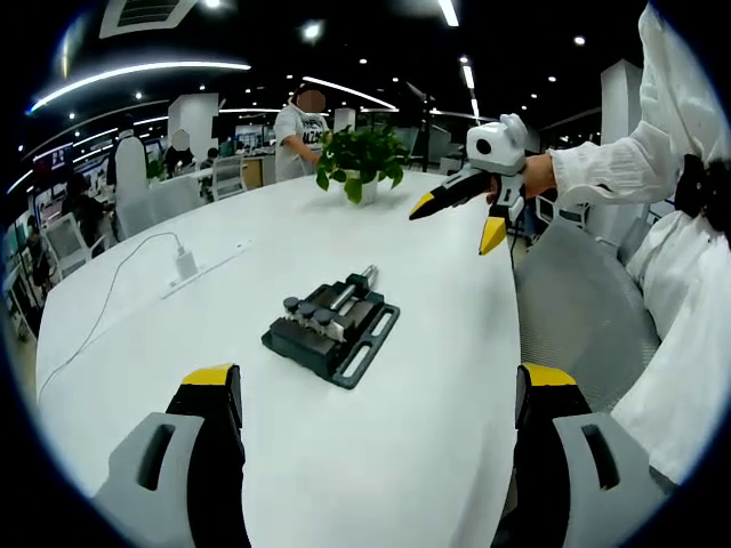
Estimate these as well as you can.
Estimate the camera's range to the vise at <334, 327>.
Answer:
The depth is 25.4 cm.
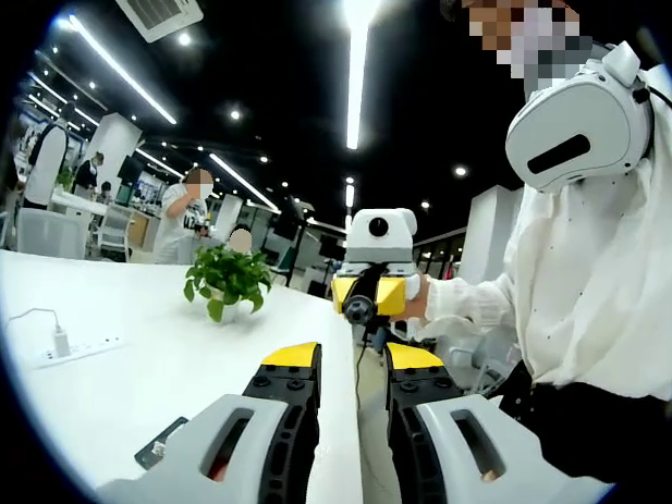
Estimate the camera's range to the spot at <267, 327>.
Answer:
The depth is 89.7 cm.
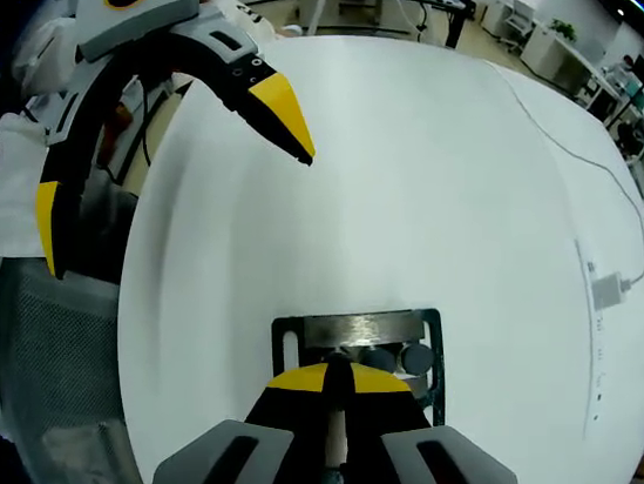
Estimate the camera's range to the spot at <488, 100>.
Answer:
The depth is 29.6 cm.
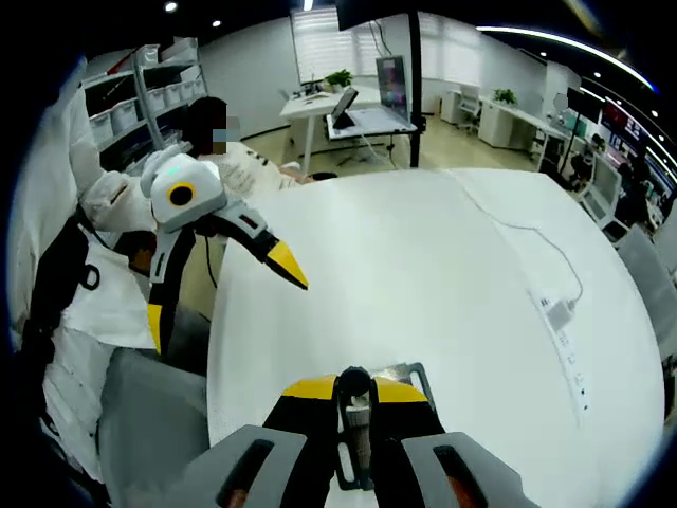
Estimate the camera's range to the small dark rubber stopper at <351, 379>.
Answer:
The depth is 11.8 cm.
